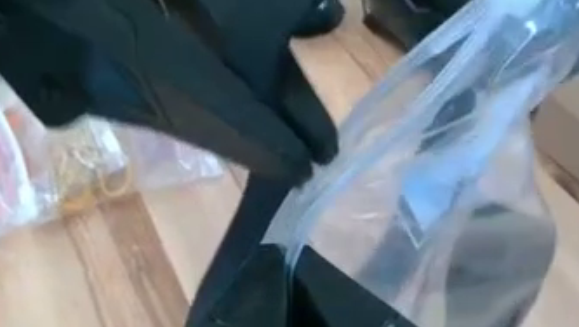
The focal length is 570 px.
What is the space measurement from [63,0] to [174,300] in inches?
11.76

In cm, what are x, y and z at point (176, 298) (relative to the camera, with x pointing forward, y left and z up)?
(37.9, 7.8, -9.2)

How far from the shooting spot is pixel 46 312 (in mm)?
379

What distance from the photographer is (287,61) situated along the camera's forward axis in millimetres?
114

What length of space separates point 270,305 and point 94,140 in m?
0.400

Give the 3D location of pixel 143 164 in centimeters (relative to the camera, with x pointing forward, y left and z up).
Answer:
(44.0, 11.7, -0.1)

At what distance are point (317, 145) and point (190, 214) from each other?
317 millimetres

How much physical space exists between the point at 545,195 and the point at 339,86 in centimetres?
17.8

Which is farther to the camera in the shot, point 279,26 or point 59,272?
point 59,272

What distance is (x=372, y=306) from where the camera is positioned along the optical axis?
7.9 cm

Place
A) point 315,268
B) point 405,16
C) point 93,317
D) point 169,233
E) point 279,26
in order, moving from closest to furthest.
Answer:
1. point 315,268
2. point 279,26
3. point 93,317
4. point 169,233
5. point 405,16

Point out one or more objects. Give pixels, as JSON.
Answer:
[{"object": "bag", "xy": [473, 138]}]

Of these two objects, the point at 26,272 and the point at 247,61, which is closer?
the point at 247,61

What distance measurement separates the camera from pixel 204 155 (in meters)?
0.442

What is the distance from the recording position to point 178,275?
15.33 inches

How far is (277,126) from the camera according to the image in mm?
110

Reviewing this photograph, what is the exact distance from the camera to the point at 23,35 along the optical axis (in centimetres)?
11.7

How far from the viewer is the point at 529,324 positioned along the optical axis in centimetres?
35.0
